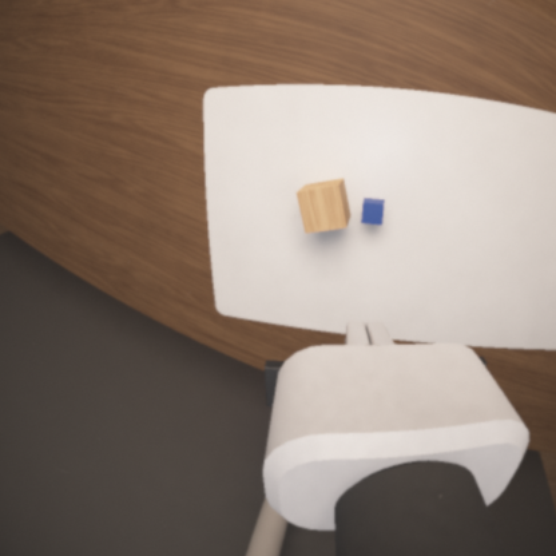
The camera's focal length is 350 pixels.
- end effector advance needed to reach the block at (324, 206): 17.1 centimetres
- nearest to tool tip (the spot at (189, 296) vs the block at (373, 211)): the block at (373, 211)
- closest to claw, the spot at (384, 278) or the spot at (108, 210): the spot at (384, 278)
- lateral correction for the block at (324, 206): left
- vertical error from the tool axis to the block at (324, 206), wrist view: 3.8 centimetres up
